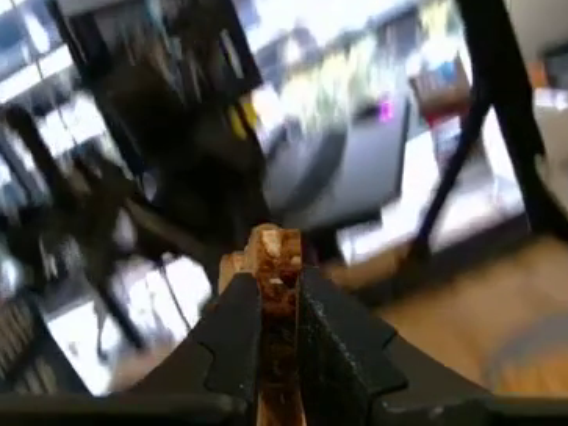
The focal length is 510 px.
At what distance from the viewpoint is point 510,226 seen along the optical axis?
78.0 centimetres

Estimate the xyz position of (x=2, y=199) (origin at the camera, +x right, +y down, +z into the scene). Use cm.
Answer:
(-176.8, -8.2, 298.9)

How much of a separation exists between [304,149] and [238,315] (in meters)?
1.330

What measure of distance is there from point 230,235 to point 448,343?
39.9 cm

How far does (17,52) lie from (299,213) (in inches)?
101.51

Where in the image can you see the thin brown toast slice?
(269, 326)

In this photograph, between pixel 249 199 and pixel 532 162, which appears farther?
pixel 532 162

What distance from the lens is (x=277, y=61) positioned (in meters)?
3.200

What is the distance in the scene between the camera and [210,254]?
369 mm

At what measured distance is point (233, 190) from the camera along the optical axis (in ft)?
1.232

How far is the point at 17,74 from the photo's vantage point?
2.836 metres

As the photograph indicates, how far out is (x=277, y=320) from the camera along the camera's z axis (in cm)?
9.8

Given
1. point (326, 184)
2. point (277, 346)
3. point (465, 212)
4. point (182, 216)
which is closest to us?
point (277, 346)

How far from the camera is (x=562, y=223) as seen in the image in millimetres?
719

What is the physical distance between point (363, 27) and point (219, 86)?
2320 millimetres

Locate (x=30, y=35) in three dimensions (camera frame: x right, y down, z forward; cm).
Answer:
(-148.0, -104.1, 277.8)

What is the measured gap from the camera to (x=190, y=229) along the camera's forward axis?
0.364 m

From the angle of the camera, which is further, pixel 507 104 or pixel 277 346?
pixel 507 104
